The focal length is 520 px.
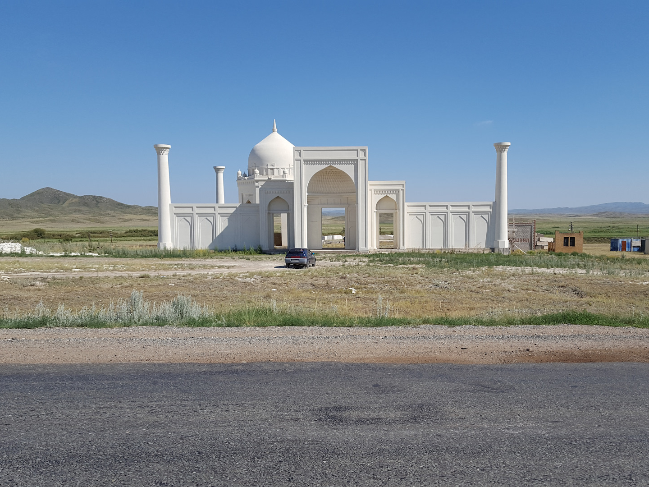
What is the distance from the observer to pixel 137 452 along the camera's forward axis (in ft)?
15.9

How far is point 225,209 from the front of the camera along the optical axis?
139ft

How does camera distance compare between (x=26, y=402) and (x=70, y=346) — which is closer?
(x=26, y=402)

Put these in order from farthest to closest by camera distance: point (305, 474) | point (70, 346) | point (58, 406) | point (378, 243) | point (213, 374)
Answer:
1. point (378, 243)
2. point (70, 346)
3. point (213, 374)
4. point (58, 406)
5. point (305, 474)

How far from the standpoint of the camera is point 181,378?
282 inches

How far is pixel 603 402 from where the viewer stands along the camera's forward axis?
594 cm

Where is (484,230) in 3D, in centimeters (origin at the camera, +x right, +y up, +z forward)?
(1266, 105, 4074)

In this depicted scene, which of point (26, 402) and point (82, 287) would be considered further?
point (82, 287)

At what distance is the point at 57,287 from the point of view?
21.9 metres

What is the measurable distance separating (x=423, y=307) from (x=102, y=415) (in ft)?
37.4

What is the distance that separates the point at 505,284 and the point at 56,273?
21822 mm

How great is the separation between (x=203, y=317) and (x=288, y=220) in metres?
30.3

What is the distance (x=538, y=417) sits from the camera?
5.46 metres

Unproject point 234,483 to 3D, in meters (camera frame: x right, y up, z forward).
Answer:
(-0.71, -1.91, 4.23)

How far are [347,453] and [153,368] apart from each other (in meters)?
4.10

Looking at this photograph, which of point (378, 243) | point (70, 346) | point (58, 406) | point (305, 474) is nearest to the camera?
point (305, 474)

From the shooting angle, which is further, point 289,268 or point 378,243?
point 378,243

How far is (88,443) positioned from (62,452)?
23 centimetres

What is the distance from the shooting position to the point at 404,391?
645cm

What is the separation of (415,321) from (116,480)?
815 cm

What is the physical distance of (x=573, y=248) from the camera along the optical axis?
4232 cm

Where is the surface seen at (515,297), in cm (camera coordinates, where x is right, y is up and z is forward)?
(677, -191, 1822)

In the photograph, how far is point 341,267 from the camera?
28.9 meters
